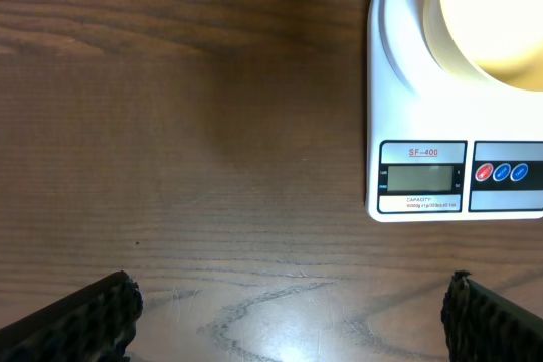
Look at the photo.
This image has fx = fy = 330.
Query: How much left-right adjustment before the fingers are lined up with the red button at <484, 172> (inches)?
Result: 5.7 in right.
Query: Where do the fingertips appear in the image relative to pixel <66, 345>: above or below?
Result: Above.
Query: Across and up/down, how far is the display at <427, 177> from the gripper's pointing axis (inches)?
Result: 3.9 in right, then 1.3 in down.
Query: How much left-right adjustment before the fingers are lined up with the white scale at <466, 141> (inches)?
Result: 5.1 in right.
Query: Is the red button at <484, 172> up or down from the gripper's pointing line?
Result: Down.
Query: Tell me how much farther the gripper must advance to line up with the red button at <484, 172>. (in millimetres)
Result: Roughly 156 mm.
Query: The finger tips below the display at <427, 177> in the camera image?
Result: Yes.
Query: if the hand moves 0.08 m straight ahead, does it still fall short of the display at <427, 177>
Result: Yes.
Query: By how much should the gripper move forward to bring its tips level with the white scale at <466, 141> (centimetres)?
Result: Roughly 16.1 cm.
